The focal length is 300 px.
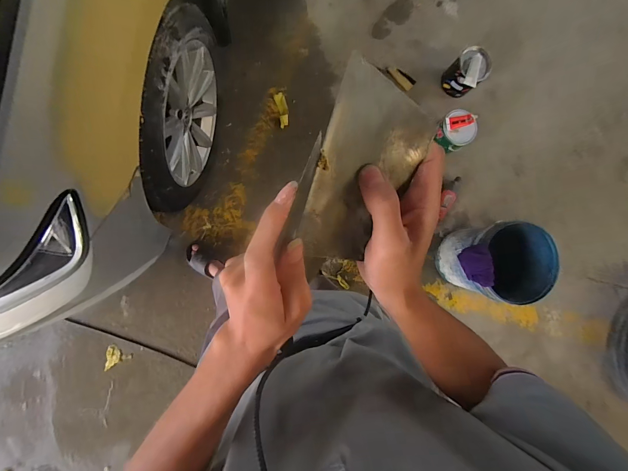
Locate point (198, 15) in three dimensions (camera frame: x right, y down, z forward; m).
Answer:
(-0.340, -0.645, 0.875)

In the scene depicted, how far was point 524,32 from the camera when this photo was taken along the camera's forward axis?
1.500 metres

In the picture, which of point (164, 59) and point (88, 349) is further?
point (88, 349)

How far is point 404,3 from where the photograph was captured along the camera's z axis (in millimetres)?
1495

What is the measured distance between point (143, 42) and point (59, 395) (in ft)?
4.797

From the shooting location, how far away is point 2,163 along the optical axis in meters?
0.506

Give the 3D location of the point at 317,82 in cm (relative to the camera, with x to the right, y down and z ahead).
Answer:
(1.7, -74.9, 145.7)

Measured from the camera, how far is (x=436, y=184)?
21.2cm

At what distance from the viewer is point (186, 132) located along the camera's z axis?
1.029 metres

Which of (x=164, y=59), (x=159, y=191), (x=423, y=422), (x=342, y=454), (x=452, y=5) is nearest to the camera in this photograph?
(x=342, y=454)

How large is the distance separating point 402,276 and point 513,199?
162.9 cm

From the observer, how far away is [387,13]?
153.1 cm

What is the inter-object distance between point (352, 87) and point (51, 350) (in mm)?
1668

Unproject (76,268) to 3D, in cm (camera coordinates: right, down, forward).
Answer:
(-56.3, 7.9, 70.7)

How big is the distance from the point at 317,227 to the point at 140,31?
0.690m

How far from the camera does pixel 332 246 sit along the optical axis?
0.227m

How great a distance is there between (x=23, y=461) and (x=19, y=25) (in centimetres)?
167.8

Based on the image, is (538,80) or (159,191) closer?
(159,191)

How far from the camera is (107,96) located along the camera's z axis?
1.984 ft

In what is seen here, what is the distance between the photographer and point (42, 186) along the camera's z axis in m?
0.558

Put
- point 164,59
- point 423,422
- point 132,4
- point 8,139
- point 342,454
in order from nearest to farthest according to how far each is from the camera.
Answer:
point 342,454 → point 423,422 → point 8,139 → point 132,4 → point 164,59

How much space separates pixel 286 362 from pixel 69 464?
5.182 feet

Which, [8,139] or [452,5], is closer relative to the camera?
[8,139]
